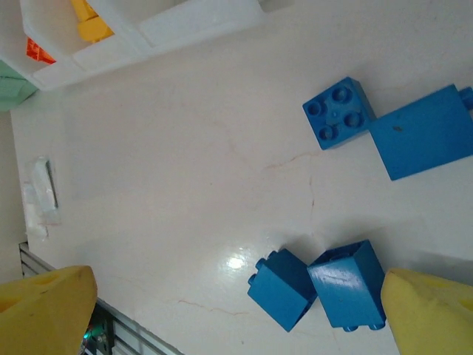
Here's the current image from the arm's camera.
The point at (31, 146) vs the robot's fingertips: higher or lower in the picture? higher
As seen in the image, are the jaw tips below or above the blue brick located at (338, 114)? below
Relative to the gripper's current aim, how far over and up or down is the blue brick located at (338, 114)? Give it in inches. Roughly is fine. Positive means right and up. +2, +1
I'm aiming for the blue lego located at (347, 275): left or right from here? right
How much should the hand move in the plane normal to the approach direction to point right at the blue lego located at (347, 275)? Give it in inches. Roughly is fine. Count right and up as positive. +2, -2
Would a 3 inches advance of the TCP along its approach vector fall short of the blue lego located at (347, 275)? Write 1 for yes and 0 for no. 0
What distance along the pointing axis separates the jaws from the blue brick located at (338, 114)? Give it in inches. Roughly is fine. 4
